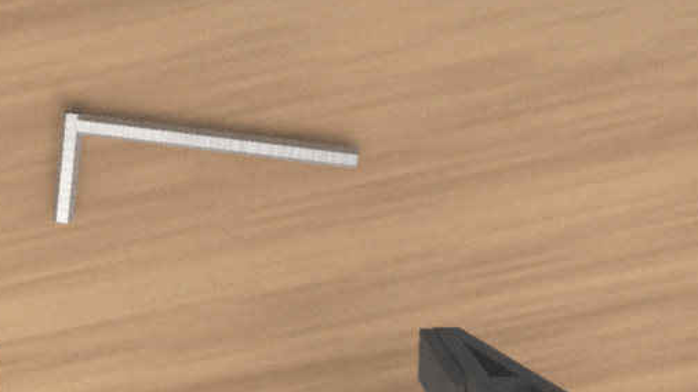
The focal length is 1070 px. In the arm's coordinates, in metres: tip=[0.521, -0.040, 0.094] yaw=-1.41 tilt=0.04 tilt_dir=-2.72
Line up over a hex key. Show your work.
Hex key: pixel (177, 138)
Spot straight below the gripper: (200, 198)
Error right in the picture ≈ -0.006 m
Error up in the picture ≈ 0.015 m
Picture right, in the arm's axes = (cos(yaw), sin(yaw)) = (cos(-1.41), sin(-1.41)) = (0.160, -0.987)
Picture up, in the arm's axes = (-sin(yaw), cos(yaw)) = (0.987, 0.160)
Move = error right * picture right + error up * picture up = -0.006 * (0.160, -0.987) + 0.015 * (0.987, 0.160) = (0.014, 0.008) m
Target = tip + move = (0.521, -0.040) + (0.014, 0.008) = (0.535, -0.032) m
Length of the move = sqrt(0.014^2 + 0.008^2) = 0.016 m
Lined up to begin with (within 0.02 m)? 0.016 < 0.02, so yes
